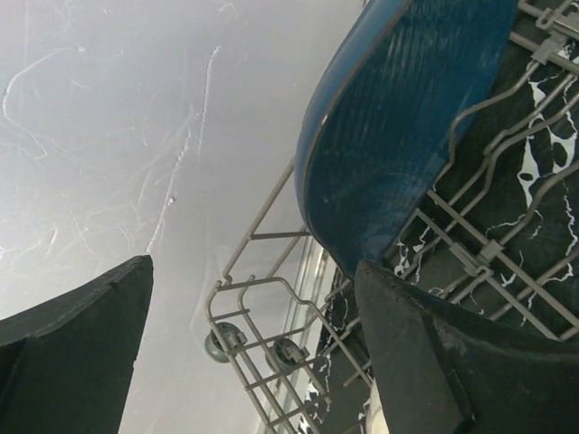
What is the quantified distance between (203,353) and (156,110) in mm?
229

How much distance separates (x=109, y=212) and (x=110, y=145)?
46 mm

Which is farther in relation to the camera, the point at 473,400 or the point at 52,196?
the point at 52,196

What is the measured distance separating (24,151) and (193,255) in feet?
0.484

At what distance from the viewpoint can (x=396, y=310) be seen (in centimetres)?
10.8

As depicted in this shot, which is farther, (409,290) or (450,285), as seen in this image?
(450,285)

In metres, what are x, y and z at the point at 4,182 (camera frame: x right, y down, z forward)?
(-0.163, -0.020, 0.209)

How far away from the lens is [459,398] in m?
0.076

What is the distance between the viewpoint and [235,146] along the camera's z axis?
315 millimetres

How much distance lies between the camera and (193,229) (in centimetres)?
31.2

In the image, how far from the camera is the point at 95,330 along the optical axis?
0.095 metres

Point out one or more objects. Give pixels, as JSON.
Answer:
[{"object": "blue leaf-shaped ribbed plate", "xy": [388, 145]}]

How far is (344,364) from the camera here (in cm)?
34.0

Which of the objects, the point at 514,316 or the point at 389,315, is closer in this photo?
the point at 389,315

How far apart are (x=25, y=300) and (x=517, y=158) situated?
321 millimetres

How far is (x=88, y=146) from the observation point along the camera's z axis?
23.5cm

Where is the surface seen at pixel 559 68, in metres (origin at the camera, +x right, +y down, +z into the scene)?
(0.151, -0.084, 0.231)

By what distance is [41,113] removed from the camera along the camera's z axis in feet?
0.694
